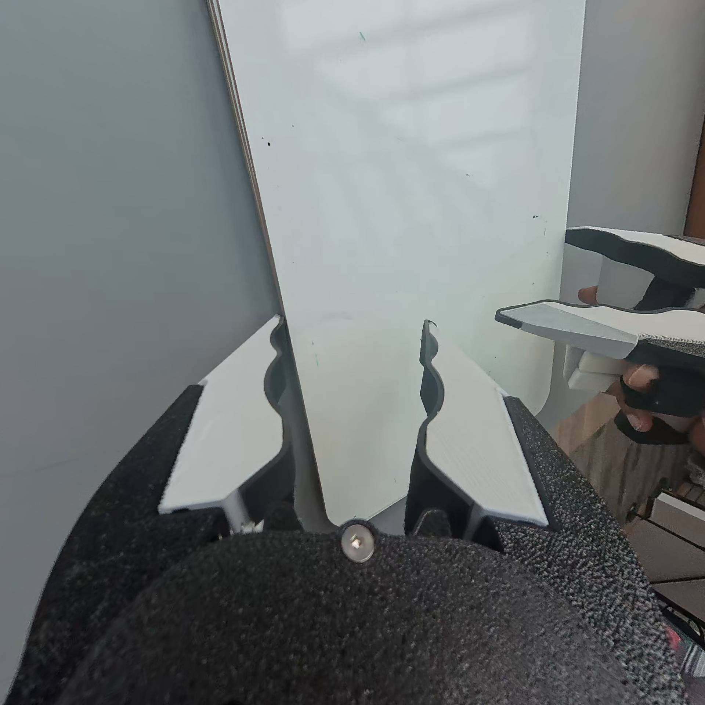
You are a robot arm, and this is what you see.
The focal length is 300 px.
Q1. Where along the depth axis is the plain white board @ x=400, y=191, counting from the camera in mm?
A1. Looks like 155 millimetres.

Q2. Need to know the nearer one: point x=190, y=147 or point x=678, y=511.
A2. Point x=190, y=147, by the look of it.

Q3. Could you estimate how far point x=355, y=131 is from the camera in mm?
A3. I'd say 137 millimetres.

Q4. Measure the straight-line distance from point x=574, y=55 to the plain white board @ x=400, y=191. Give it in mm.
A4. ~171 millimetres

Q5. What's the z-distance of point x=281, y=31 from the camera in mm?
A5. Roughly 114 millimetres.

